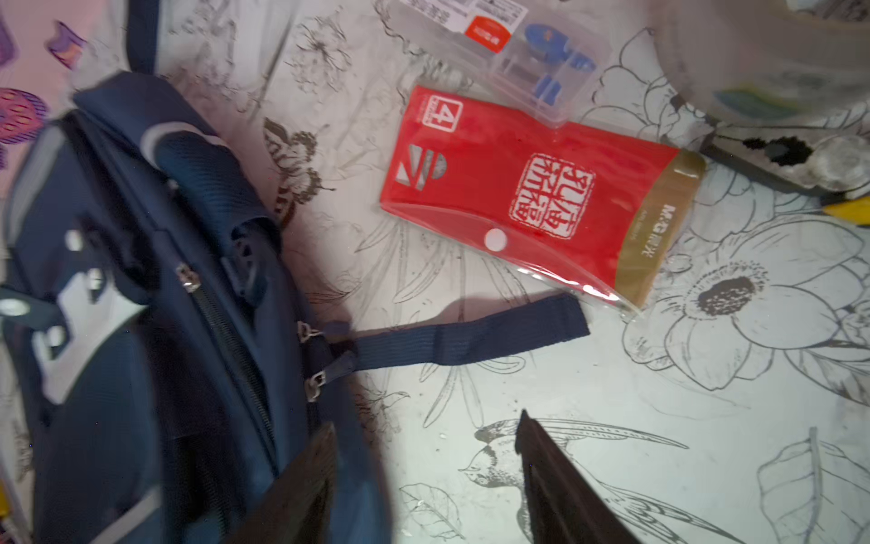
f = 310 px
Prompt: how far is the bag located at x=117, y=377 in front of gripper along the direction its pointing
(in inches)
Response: 2.7 inches.

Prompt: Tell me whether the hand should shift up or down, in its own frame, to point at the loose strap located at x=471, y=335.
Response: Down.

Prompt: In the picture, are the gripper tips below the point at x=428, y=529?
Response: Nope.

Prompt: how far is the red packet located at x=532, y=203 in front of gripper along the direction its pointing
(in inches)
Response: 4.2 inches.

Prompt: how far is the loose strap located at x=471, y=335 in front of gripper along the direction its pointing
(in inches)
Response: 3.2 inches.

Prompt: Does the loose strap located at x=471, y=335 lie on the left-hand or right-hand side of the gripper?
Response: Right.

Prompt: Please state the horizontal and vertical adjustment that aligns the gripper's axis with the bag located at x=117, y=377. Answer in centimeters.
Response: 17.3 centimeters to the left and 4.4 centimeters down.

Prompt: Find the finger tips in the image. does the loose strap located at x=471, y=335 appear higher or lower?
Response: Higher.

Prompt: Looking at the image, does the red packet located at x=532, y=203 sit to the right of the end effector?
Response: Yep.

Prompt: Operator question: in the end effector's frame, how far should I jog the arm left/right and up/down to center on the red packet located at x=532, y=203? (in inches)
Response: 2.4 inches to the right and 1.5 inches up.

